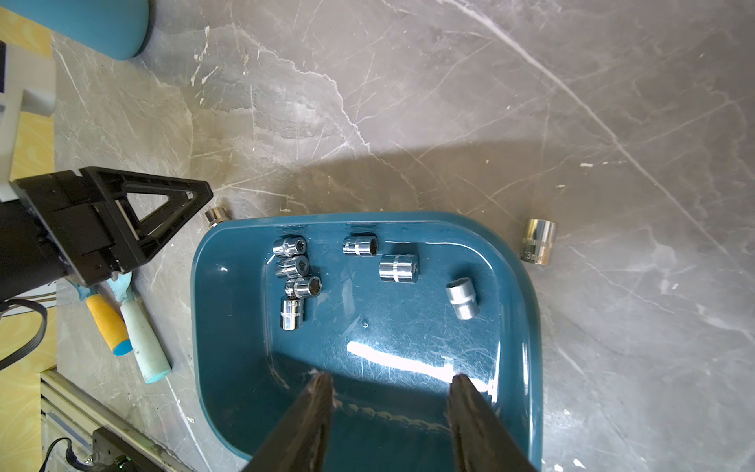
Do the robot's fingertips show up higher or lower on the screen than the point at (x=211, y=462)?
In the image, the robot's fingertips appear higher than the point at (x=211, y=462).
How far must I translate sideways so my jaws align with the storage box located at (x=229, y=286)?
Should be 5.4 in to the left.
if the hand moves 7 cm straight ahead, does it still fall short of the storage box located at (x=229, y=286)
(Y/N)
Y
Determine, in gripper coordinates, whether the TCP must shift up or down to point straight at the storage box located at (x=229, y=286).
It's down in the gripper's frame.
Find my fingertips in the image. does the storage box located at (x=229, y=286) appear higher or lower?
In the image, the storage box located at (x=229, y=286) appears higher than the fingertips.
